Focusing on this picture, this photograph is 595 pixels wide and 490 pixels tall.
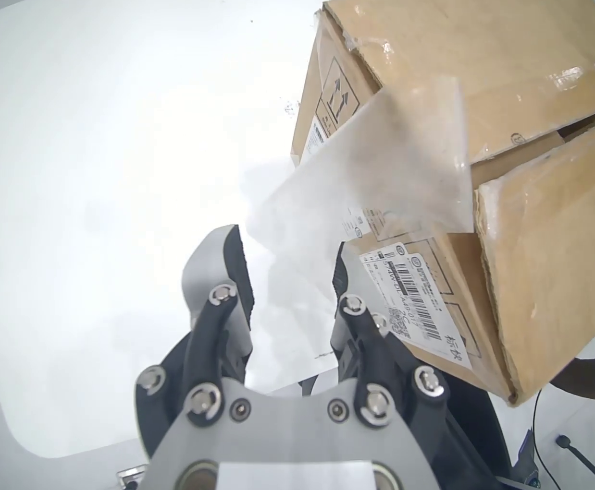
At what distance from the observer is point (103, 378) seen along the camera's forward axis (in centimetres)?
21.7

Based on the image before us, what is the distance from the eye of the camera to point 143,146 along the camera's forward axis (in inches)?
10.00

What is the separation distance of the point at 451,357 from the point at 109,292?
31.1 cm

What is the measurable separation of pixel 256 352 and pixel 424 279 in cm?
18.7

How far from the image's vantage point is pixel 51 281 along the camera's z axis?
22.0 centimetres

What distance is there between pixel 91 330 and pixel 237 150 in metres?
0.252

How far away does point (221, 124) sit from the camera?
0.272 m

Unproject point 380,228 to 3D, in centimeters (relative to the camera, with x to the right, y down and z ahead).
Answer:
(5.7, -1.1, 15.7)

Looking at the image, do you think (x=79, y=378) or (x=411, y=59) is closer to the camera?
(x=411, y=59)

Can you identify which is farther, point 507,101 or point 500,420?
point 500,420

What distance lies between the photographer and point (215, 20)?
0.286m

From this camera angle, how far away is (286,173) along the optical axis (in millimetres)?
277

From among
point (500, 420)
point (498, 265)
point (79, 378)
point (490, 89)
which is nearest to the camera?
point (498, 265)

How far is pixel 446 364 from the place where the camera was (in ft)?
0.508

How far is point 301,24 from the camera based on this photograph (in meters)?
0.306

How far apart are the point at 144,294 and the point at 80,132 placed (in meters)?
0.202

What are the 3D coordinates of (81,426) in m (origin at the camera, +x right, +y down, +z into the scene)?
(-0.223, 0.187, 0.206)
